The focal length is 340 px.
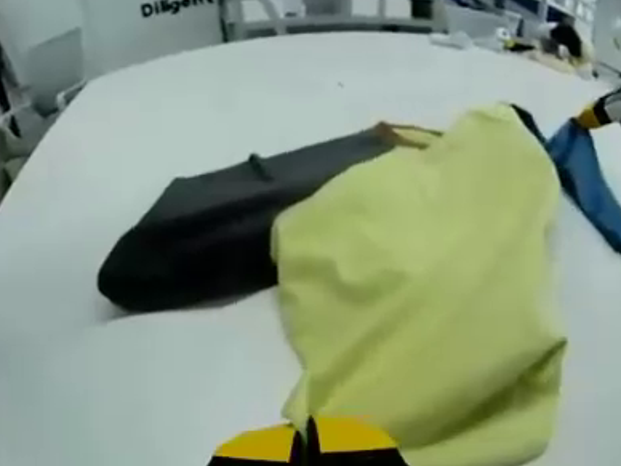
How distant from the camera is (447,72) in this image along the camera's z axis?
0.59 metres

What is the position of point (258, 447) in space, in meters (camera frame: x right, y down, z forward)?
(-0.014, 0.061, 0.082)

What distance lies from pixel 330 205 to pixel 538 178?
0.541ft

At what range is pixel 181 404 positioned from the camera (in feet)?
0.45

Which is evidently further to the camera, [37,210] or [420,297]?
[37,210]

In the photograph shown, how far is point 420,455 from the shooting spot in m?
0.11

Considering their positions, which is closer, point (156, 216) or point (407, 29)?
point (156, 216)

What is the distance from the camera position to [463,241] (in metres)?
0.18

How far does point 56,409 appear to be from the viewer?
12.5cm

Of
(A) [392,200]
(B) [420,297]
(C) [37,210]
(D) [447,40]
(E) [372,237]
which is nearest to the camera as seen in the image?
(B) [420,297]

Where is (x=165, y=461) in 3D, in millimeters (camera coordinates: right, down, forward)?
(-63, 99, 114)

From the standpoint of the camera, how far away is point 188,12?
198.9 cm

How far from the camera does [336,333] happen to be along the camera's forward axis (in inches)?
6.12

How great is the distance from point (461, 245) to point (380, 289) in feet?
0.19

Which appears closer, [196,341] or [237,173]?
[196,341]

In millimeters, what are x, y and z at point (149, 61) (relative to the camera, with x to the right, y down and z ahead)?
(-442, -495, 797)

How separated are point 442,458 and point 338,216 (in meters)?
0.14

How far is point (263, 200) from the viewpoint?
8.41 inches

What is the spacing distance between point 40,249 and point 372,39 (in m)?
0.97

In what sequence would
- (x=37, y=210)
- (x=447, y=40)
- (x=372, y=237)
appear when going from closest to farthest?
(x=372, y=237)
(x=37, y=210)
(x=447, y=40)

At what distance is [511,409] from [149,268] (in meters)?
0.20

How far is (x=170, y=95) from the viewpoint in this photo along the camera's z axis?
49.1cm

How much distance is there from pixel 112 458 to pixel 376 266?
0.16 metres
